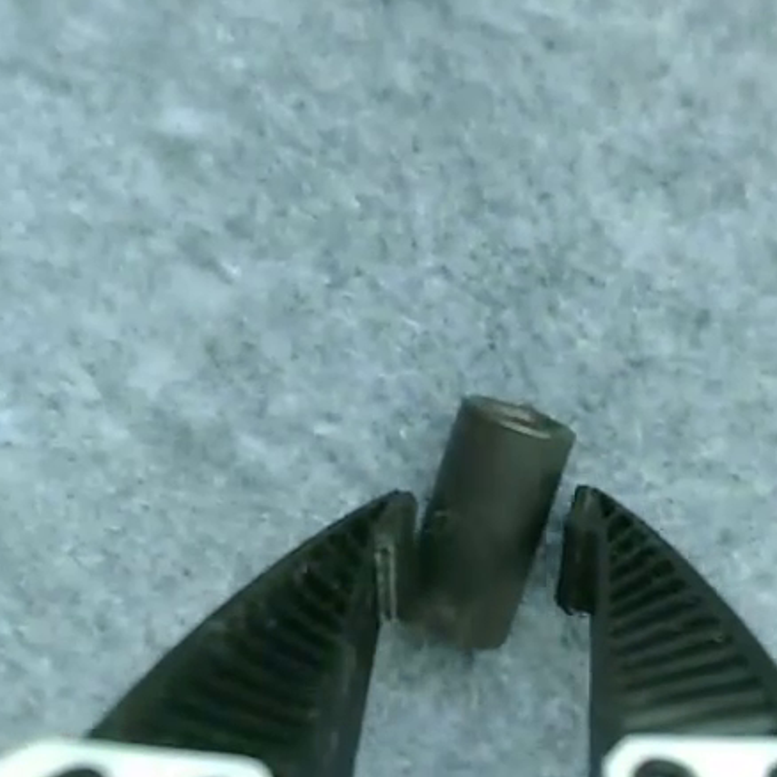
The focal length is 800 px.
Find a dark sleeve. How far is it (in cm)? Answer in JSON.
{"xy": [499, 449], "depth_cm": 10.9}
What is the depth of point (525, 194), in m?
0.124
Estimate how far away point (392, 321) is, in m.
0.128
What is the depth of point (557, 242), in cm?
12.4
